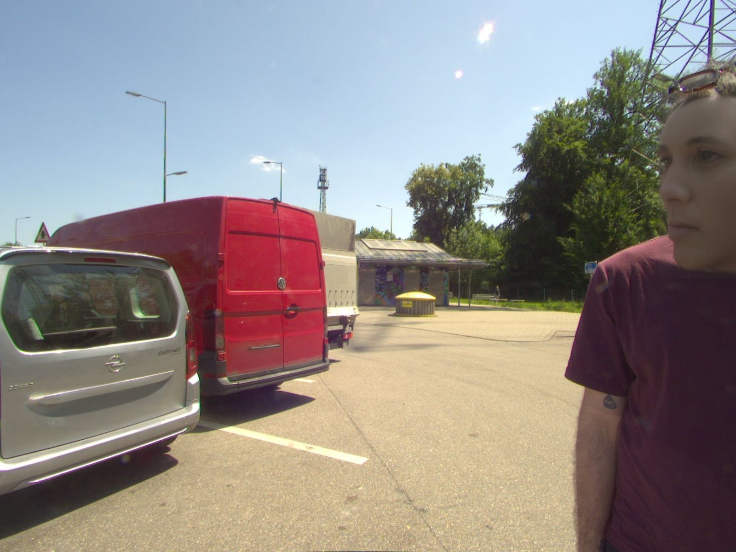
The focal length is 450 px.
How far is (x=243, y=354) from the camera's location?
16.4ft

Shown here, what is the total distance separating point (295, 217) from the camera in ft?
19.1

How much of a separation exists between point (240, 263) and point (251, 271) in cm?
18

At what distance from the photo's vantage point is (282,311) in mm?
5476

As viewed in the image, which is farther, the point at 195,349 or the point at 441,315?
the point at 441,315

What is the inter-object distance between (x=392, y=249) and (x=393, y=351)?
2009 cm

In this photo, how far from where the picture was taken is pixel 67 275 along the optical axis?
10.3ft

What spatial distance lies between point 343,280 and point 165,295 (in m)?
5.48

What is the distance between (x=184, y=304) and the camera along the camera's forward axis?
3903mm

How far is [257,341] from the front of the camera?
5.14m

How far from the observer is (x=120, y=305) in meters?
4.13

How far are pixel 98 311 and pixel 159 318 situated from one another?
0.78m

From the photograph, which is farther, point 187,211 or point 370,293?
point 370,293

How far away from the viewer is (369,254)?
94.4 feet

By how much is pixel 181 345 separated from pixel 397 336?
10.6 meters

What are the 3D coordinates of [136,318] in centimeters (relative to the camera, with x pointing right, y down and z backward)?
(-184, 32, -355)

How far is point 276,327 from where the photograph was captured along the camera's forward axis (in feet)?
17.7

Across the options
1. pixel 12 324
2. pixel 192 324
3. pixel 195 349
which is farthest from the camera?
pixel 192 324

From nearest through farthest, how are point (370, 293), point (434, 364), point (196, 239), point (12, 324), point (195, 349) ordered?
point (12, 324)
point (195, 349)
point (196, 239)
point (434, 364)
point (370, 293)

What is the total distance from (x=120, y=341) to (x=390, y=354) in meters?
7.67

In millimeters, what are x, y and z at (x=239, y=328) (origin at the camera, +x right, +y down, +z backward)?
(-1437, 566, -5019)

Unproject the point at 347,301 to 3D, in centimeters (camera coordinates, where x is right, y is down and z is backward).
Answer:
(-43, 52, -925)
